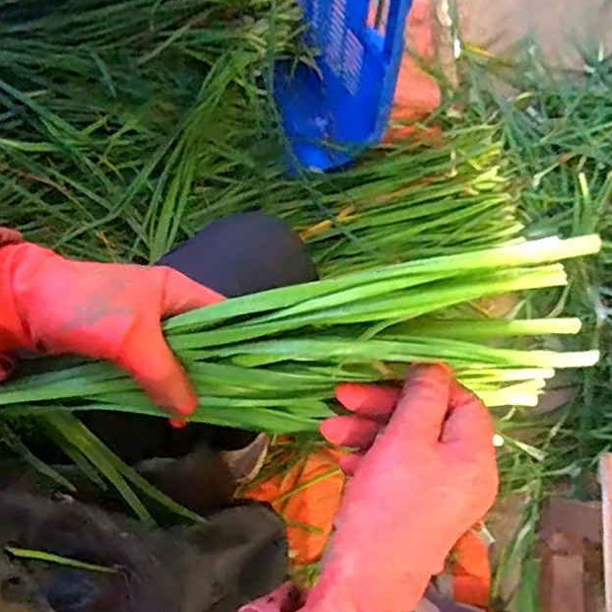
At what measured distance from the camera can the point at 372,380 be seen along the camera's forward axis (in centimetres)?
32.1

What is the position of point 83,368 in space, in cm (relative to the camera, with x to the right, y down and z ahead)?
(-13.1, 3.7, 32.1)

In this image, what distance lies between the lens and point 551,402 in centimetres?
83.7

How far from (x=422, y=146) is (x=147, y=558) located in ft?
2.345

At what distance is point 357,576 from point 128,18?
0.756 m

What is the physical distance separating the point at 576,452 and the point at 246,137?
2.138 feet

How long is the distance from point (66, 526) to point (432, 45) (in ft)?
2.981

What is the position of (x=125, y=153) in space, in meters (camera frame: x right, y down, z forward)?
(-0.241, -0.199, 0.757)

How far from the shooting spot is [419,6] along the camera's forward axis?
989 mm

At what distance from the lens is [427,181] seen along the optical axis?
865 mm

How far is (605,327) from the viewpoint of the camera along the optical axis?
2.784 feet

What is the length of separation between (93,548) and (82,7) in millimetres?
691

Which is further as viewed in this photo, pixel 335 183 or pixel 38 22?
pixel 335 183

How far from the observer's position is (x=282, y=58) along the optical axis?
35.12 inches

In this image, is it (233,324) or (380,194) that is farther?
(380,194)

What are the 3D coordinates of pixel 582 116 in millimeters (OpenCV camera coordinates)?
(402, -272, 894)

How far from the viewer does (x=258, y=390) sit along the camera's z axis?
0.332 m

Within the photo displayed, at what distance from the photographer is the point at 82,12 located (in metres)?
0.755

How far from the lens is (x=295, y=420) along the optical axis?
0.342 metres

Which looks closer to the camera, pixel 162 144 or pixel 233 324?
pixel 233 324

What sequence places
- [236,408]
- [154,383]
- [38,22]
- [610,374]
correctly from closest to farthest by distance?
1. [154,383]
2. [236,408]
3. [38,22]
4. [610,374]

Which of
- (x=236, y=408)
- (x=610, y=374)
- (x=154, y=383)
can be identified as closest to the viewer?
(x=154, y=383)

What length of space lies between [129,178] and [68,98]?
120mm
